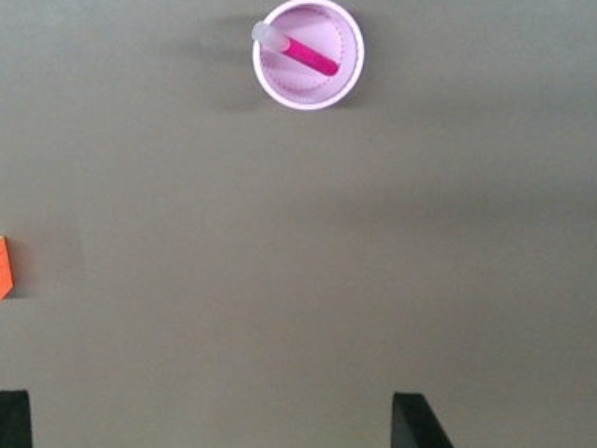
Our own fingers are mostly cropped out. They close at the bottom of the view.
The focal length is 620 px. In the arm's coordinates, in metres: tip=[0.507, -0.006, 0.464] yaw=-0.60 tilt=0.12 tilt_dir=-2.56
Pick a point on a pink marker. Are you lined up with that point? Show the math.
Pink marker: at (274, 40)
Going straight down, the gripper lands at: (262, 167)
Gap right in the image ≈ 0.014 m
Gap up in the image ≈ 0.119 m
Image right, in the arm's axes = (cos(yaw), sin(yaw)) = (cos(-0.60), sin(-0.60)) = (0.825, -0.565)
Image up, in the arm's axes = (-sin(yaw), cos(yaw)) = (0.565, 0.825)
Move = gap right × image right + gap up × image up = 0.014 × (0.825, -0.565) + 0.119 × (0.565, 0.825) = (0.079, 0.090) m
New position = tip + move = (0.507, -0.006) + (0.079, 0.090) = (0.586, 0.084) m
Length of the move = √(0.079² + 0.090²) = 0.120 m
Lined up (within 0.02 m)? 0.120 ≥ 0.02, so no
